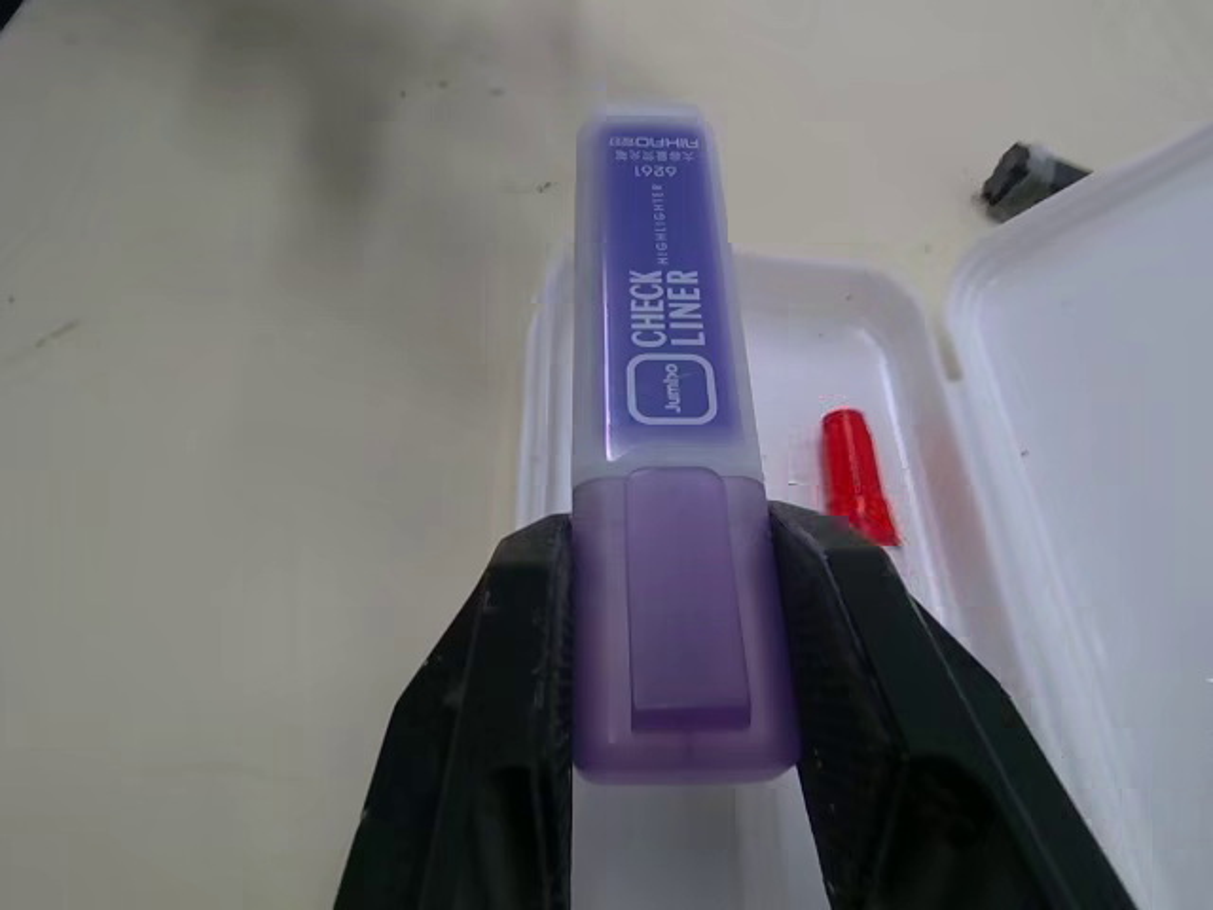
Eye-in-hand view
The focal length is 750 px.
<question>Can you measure the purple marker at (685, 687) to the red marker at (857, 501)? Tell me briefly.</question>
<answer>About 0.087 m.</answer>
<question>Quick check: width of the purple marker at (685, 687)? Answer in a sentence.</question>
<answer>I'd put it at 0.024 m.</answer>
<question>The purple marker at (685, 687) vs the lid, which is nearer the lens? Answer in a sentence.</question>
<answer>The closer one is the purple marker.</answer>
<question>What's the camera depth reading for the red marker at (857, 501)? Tell me briefly.</question>
<answer>About 0.152 m.</answer>
